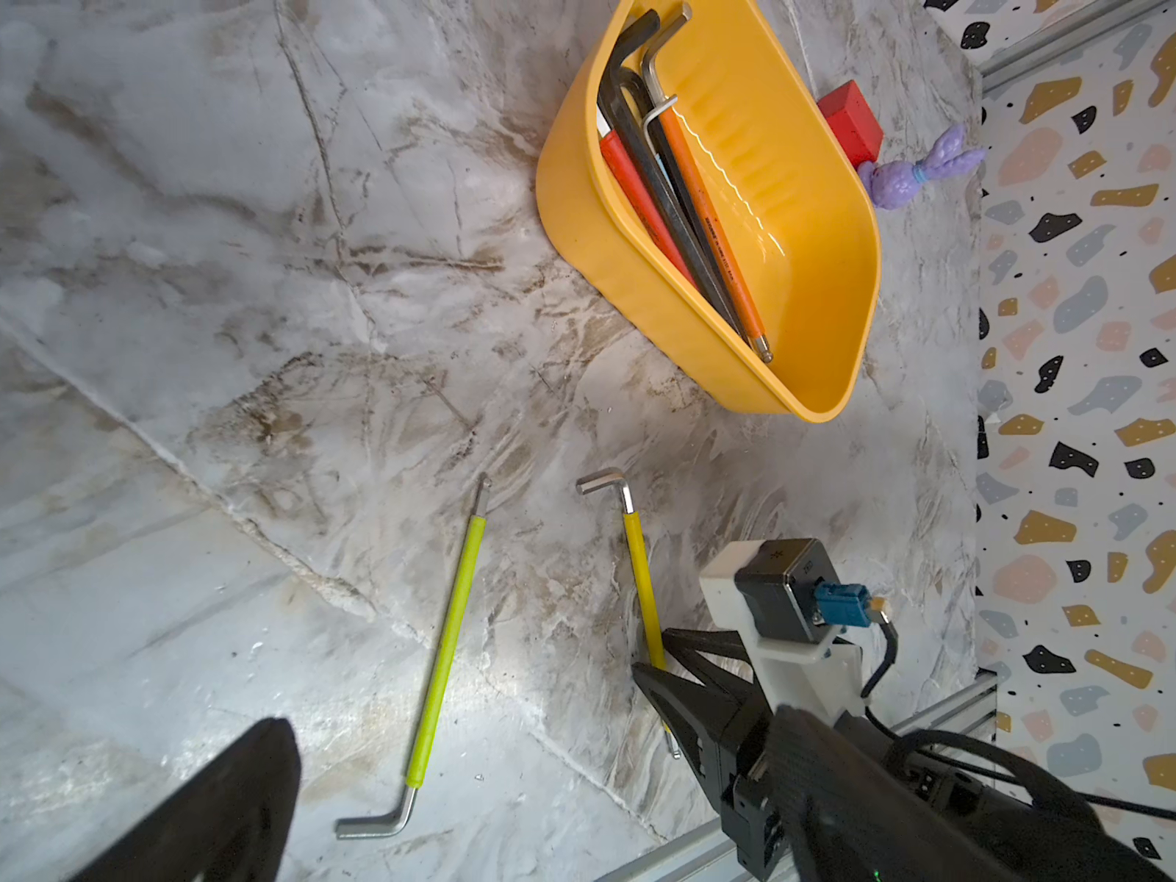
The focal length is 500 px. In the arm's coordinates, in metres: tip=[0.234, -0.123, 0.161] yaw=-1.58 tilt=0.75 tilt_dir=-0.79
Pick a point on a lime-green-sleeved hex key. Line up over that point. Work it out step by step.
Lime-green-sleeved hex key: at (353, 828)
Spot straight below the gripper: (350, 591)
Gap right in the image ≈ 0.003 m
Gap up in the image ≈ -0.100 m
Image right, in the arm's axes = (cos(yaw), sin(yaw)) = (cos(-1.58), sin(-1.58)) = (-0.009, -1.000)
Image up, in the arm's axes = (-sin(yaw), cos(yaw)) = (1.000, -0.009)
Move = gap right × image right + gap up × image up = 0.003 × (-0.009, -1.000) + (-0.100) × (1.000, -0.009) = (-0.100, -0.002) m
New position = tip + move = (0.234, -0.123) + (-0.100, -0.002) = (0.134, -0.125) m
Distance to move = √((-0.100)² + (-0.002)²) = 0.100 m
Lined up to begin with (within 0.02 m)? 0.100 ≥ 0.02, so no
